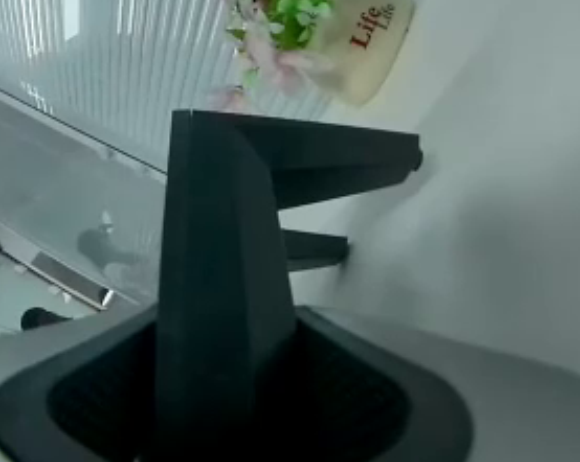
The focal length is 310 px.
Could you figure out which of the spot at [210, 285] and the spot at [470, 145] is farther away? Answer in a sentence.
Of the spot at [210, 285] and the spot at [470, 145], the one sitting further away is the spot at [470, 145].

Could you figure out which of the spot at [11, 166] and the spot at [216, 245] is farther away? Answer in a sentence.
Of the spot at [11, 166] and the spot at [216, 245], the one sitting further away is the spot at [11, 166].

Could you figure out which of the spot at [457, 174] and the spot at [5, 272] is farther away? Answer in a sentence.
Of the spot at [457, 174] and the spot at [5, 272], the one sitting further away is the spot at [5, 272].

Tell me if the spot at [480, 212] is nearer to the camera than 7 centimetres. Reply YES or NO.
NO

